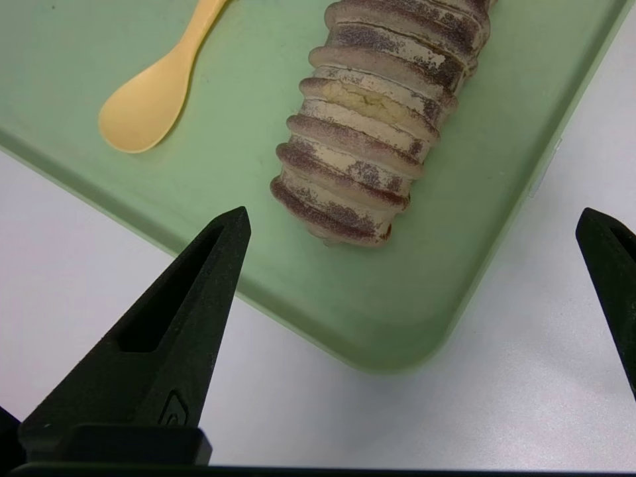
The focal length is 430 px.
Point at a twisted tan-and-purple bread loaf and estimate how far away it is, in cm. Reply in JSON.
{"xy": [393, 61], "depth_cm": 16.8}
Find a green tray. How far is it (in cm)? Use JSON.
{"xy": [42, 53], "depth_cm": 25.3}
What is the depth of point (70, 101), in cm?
24.9
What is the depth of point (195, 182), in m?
0.232
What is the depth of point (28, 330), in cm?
25.3
